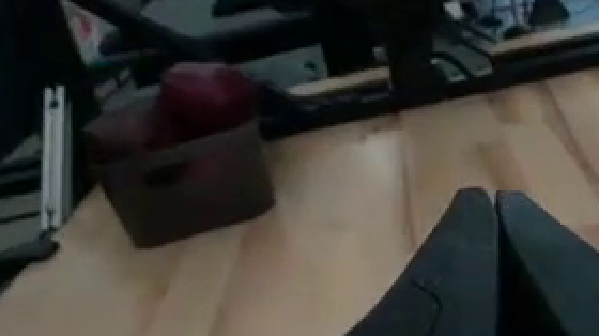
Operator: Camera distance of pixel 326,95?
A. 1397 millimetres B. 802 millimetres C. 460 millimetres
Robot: B
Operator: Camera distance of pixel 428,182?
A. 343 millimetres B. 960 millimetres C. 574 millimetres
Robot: C
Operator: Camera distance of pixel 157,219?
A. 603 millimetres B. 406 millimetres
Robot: A
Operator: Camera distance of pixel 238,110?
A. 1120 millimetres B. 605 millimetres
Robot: B
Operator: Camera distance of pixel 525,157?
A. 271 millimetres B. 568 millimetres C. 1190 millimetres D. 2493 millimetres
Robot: B
